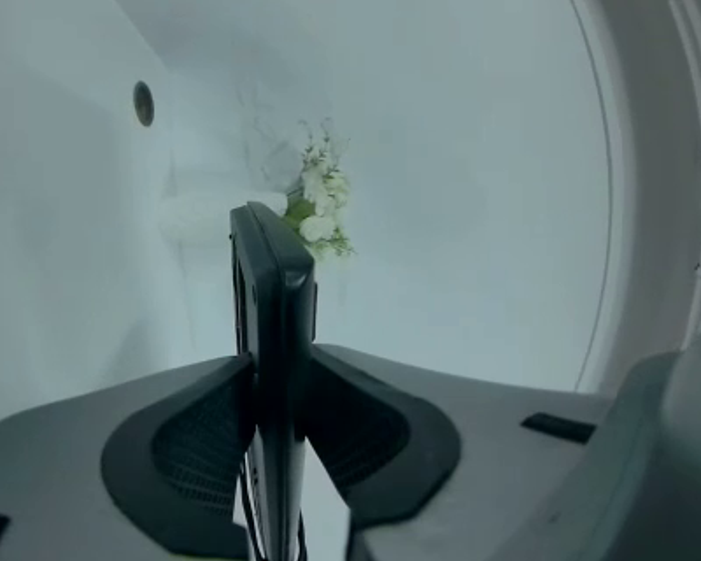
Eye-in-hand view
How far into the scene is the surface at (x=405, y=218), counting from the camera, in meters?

The surface at (x=405, y=218) appears at a camera distance of 0.555 m.

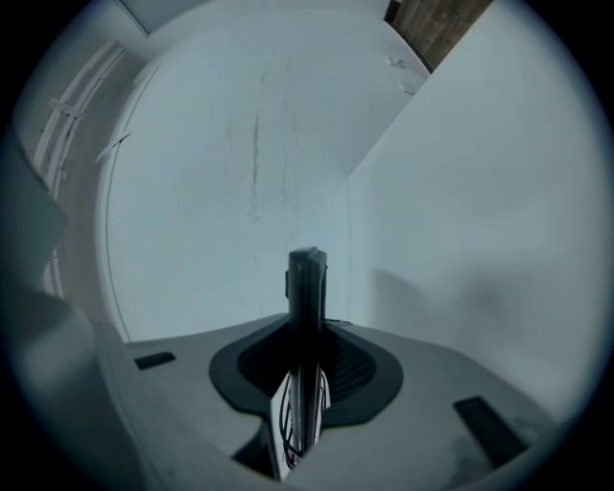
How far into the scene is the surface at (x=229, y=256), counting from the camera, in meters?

The surface at (x=229, y=256) appears at a camera distance of 0.465 m.

